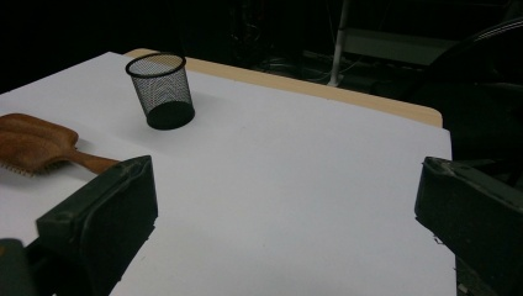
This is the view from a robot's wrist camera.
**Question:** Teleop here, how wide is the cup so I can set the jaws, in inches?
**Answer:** 3.0

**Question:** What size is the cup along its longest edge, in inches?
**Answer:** 5.0

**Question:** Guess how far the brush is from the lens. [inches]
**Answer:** 13.9

